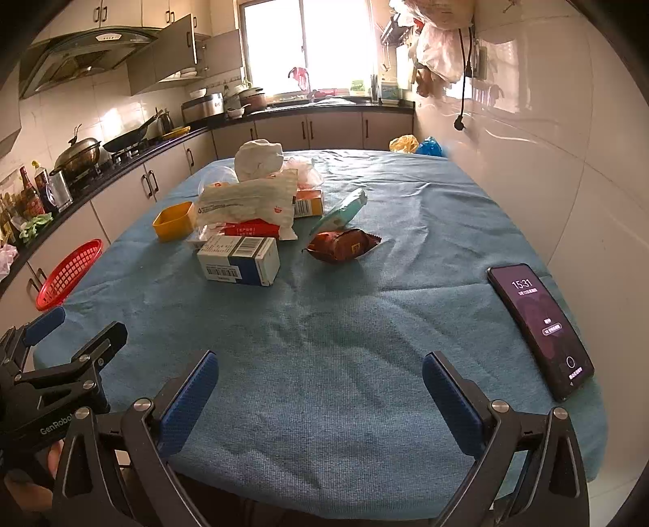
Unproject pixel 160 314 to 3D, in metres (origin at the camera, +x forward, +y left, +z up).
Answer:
(0.216, 0.164, -0.036)

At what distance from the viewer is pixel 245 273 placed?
0.231m

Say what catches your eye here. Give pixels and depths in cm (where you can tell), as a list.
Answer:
- white plastic bag (248, 202): 26.3 cm
- black phone (541, 328)
- yellow tub (174, 220)
- red mesh basket (67, 273)
- tiled wall (548, 162)
- teal tissue pack (341, 213): 25.2 cm

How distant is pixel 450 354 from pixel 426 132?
1315 mm

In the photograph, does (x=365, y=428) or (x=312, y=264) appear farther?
(x=312, y=264)

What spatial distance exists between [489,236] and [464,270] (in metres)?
0.106

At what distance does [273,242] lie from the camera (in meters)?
0.238

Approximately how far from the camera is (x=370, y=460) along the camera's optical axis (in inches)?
4.67

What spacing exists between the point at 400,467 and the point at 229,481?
10.5cm

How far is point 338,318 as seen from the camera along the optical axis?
0.668 ft

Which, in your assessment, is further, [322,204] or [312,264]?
[322,204]

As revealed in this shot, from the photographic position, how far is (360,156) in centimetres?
55.4

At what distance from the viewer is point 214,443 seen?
0.128 m

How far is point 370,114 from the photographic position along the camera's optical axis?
1328 millimetres

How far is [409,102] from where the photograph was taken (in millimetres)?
1289

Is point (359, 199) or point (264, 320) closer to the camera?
point (264, 320)

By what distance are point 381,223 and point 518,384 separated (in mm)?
246

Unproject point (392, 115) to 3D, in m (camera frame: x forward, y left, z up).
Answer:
(1.305, -0.469, 1.066)
